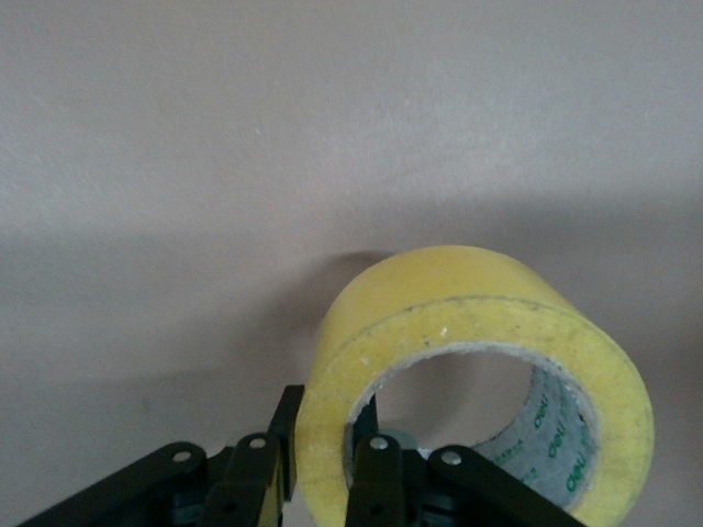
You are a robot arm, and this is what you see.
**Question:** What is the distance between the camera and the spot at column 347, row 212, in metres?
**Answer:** Somewhere near 0.200 m.

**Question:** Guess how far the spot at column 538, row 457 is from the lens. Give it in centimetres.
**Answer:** Looks like 15.0 cm.

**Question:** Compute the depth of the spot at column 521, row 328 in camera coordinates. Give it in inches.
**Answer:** 4.4 in from the camera.

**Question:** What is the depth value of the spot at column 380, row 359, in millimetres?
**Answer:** The spot at column 380, row 359 sits about 117 mm away.

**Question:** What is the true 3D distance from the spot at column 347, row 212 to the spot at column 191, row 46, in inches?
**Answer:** Best guess: 3.8 in.

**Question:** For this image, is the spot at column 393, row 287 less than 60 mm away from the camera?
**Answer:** Nope

